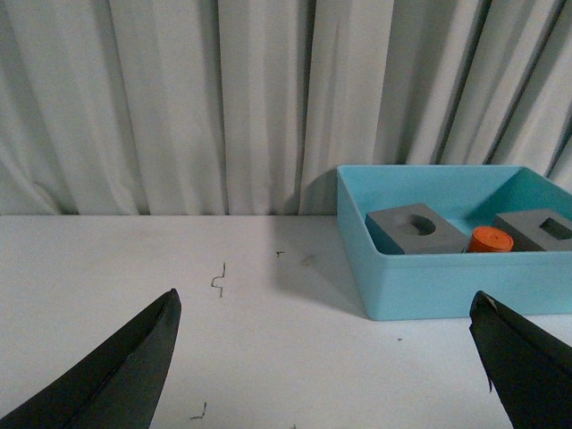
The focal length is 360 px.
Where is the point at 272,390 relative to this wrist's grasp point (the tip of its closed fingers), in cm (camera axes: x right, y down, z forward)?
(-2.2, 14.4, 24.4)

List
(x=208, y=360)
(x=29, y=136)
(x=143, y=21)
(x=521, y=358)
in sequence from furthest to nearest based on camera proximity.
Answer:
(x=29, y=136), (x=143, y=21), (x=208, y=360), (x=521, y=358)

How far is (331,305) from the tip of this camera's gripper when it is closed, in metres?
0.357

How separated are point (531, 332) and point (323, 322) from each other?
353 mm

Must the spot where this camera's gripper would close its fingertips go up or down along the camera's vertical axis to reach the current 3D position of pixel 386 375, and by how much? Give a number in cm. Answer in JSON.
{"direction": "down", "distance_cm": 13.7}

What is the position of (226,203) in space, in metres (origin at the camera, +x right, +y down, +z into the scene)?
(-0.101, -0.028, 0.613)

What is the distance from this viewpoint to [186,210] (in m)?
0.610

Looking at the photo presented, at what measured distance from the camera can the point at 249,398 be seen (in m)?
0.338

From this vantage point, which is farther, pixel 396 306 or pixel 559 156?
pixel 559 156

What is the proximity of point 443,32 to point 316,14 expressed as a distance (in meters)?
0.173

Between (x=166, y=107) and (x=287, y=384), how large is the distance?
1.279 ft

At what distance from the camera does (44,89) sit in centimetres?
47.2

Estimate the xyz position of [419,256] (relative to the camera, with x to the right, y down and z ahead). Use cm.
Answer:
(13.5, 3.7, 35.8)

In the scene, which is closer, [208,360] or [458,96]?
[208,360]

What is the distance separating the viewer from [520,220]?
0.467m

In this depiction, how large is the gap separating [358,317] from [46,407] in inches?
15.63

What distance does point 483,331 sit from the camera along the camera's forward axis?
0.307ft

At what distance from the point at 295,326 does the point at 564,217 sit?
0.389 meters

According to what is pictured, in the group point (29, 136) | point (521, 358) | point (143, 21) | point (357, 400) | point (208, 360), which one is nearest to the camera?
point (521, 358)

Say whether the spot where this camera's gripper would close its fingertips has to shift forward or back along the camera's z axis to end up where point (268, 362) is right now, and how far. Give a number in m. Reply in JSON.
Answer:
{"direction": "forward", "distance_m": 0.270}

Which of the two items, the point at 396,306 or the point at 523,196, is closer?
the point at 396,306

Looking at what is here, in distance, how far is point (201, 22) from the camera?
0.448 meters

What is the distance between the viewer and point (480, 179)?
57.9 centimetres

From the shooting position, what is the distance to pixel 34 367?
36.2 cm

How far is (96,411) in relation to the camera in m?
0.064

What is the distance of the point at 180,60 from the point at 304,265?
12.73 inches

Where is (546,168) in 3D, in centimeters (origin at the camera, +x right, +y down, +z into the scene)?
(44.5, -8.8, 60.3)
